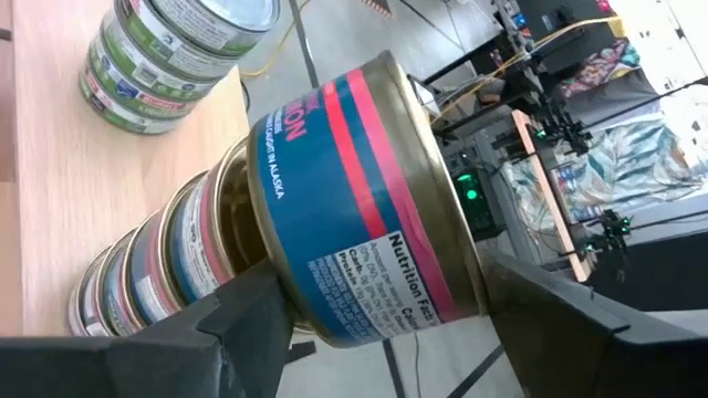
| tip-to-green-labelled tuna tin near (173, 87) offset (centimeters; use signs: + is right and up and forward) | (-14.8, 4.3, 17.8) |
